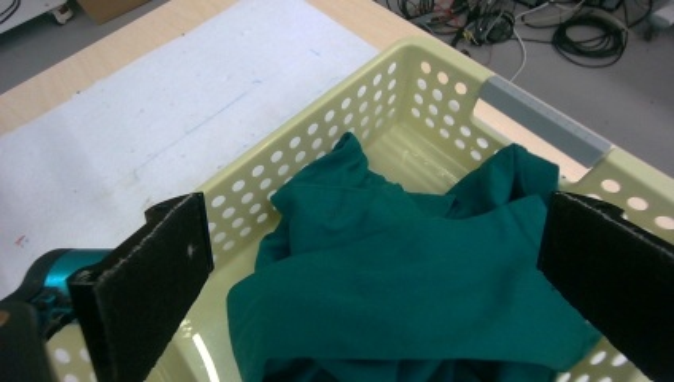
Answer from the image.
<question>Please tell me the depth of the crumpled teal cloth at <414, 269> as seen from the camera.</question>
<answer>7 inches.</answer>
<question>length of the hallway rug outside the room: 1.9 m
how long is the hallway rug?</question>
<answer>the hallway rug is 1.9 m long.</answer>
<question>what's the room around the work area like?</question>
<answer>it looks like an indoor workspace or lab, with a gray floor and a tangle of cables on it.</answer>
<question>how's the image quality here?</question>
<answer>fairly clear but a bit soft and grainy</answer>
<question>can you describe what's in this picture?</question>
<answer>a crumpled dark teal cloth sits in a pale yellow-green basket with round holes, on a wooden table partly covered by a white sheet, with black gripper fingers on either side.</answer>
